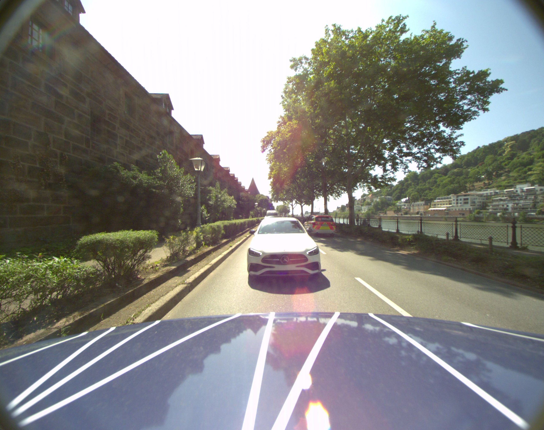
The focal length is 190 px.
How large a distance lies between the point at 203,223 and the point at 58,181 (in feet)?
35.3

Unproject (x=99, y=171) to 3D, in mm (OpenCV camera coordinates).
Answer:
(-7272, -1911, 7989)

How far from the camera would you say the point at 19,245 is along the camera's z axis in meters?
5.84

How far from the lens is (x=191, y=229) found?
726 inches

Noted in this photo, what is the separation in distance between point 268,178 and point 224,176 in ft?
41.2

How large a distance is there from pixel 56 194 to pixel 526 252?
18156 mm

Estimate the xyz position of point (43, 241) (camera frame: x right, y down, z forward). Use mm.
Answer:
(-6579, 696, 5480)

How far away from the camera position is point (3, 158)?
18.1 ft

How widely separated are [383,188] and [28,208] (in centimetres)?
3328

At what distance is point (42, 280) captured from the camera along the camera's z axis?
7.48 ft

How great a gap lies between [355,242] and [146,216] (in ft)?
38.4

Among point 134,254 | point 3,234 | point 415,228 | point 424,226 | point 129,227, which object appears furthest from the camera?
point 415,228

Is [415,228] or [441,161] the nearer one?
[415,228]

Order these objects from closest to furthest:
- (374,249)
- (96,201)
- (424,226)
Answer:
(96,201), (374,249), (424,226)

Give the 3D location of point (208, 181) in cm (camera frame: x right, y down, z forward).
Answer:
(-791, -436, 2327)

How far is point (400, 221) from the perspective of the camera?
1521 centimetres

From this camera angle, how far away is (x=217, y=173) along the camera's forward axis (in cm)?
2733

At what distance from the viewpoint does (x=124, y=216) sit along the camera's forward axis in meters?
8.29

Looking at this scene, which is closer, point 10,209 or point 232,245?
point 10,209

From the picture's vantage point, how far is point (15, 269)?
15.6 feet

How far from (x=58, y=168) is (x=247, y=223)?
40.0 ft

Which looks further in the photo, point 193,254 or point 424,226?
point 424,226

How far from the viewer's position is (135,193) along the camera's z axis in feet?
28.6
